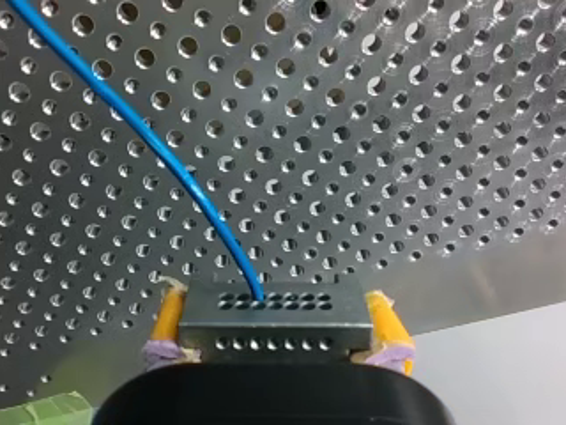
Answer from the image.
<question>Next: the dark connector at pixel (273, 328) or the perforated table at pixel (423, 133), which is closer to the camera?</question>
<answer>The dark connector</answer>
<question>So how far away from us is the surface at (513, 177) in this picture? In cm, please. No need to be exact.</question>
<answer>About 29 cm</answer>
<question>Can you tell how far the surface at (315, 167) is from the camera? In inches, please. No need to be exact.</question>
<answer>About 11 in</answer>
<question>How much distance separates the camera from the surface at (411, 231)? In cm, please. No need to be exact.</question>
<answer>About 31 cm</answer>
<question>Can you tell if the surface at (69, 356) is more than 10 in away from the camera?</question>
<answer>Yep</answer>
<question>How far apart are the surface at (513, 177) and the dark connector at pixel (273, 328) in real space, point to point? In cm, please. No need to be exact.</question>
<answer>About 22 cm</answer>
